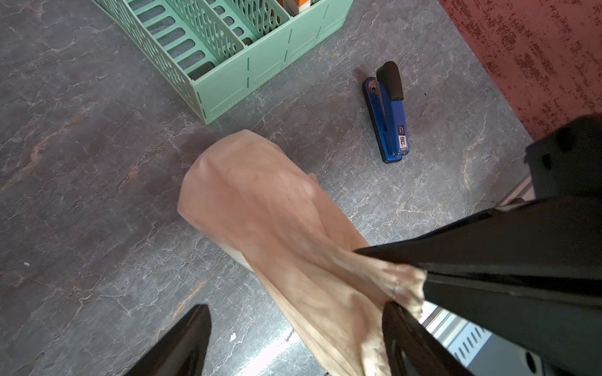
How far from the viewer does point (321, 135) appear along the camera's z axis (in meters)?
0.38

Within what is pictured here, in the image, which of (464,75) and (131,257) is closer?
(131,257)

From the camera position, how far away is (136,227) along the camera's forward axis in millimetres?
281

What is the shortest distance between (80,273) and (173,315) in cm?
11.8

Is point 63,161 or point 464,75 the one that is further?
point 464,75

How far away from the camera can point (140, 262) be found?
0.897 feet

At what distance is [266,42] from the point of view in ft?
0.96

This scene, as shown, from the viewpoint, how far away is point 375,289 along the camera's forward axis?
3.90 inches

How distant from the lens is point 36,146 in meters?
0.27

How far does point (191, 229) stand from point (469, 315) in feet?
0.99

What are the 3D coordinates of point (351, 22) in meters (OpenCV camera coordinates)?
(0.102, -0.314, 0.448)

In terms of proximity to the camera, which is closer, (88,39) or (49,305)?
(49,305)

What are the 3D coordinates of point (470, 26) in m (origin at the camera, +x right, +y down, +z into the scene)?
(0.421, -0.377, 0.559)

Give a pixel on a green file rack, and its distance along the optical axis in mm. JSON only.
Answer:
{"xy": [223, 70], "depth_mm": 267}

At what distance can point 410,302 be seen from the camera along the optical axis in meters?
0.09

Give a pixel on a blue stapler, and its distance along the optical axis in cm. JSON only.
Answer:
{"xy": [387, 114], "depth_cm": 37.7}

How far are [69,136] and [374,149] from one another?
45.2 cm

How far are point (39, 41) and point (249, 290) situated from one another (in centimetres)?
43.8

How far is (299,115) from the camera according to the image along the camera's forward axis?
37.4 cm
